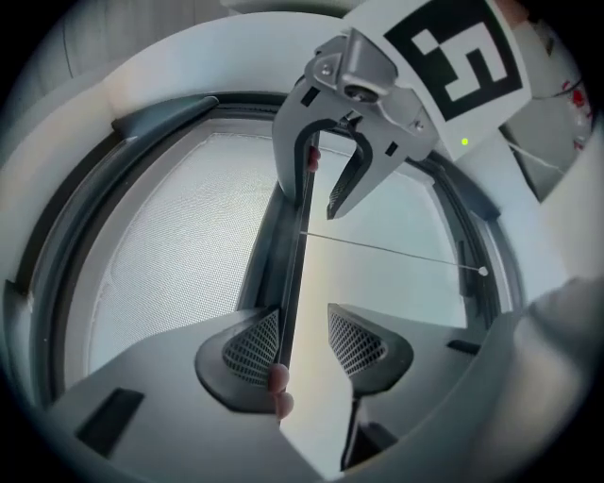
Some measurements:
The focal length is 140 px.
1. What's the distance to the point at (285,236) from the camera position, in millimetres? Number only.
136
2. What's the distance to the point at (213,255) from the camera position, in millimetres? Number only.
183
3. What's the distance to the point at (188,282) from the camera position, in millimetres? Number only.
157
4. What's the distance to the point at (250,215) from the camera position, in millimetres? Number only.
225
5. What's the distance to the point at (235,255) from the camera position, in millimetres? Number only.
189
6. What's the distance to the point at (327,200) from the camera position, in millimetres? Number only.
271
